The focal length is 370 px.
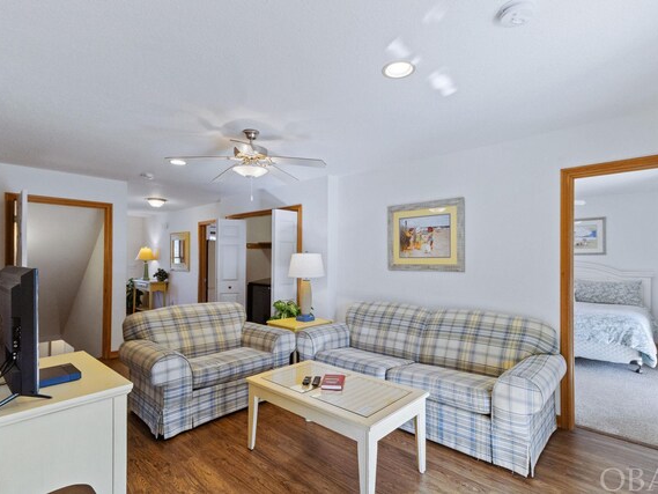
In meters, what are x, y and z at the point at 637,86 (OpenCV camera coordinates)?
(1.80, -0.94, 2.16)

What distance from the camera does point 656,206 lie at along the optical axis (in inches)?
204

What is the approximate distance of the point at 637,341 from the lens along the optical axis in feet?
13.0

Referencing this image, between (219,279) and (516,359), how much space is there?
4.17m

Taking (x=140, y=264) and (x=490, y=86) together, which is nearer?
(x=490, y=86)

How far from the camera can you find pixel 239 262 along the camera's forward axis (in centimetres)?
579

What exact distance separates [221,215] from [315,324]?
3.14 m

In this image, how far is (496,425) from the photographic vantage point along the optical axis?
90.9 inches

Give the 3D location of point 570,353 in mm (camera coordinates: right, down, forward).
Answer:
(1859, 819, 2837)

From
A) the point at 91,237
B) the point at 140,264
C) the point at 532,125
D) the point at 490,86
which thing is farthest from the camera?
the point at 140,264

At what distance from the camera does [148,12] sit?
1.49 meters

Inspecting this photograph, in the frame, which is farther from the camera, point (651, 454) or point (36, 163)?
point (36, 163)

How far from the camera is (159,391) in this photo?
2635mm

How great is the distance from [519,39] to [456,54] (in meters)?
0.28

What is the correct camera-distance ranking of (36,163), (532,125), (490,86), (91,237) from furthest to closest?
(91,237), (36,163), (532,125), (490,86)

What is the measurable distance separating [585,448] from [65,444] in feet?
9.96

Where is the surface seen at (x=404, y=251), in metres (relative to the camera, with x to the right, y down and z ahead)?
(0.79, 0.05, 3.86)

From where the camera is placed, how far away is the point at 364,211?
423cm

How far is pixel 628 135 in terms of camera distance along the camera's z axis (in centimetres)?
261

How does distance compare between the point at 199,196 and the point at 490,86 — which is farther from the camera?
the point at 199,196

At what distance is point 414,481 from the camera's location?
2153mm

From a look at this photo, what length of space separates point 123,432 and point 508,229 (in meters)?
3.07

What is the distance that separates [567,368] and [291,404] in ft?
7.02
